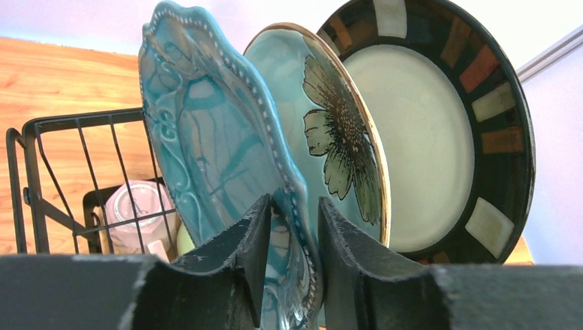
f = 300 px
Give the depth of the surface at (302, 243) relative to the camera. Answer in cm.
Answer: 11.4 centimetres.
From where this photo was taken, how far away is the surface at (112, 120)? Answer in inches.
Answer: 9.2 inches.
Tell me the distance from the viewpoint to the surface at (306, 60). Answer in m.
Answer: 0.167 metres.
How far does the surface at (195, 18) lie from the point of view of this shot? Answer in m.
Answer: 0.119 metres.
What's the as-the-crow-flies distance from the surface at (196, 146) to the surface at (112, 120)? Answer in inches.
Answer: 3.3 inches.
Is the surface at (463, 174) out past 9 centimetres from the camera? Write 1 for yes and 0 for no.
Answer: 1
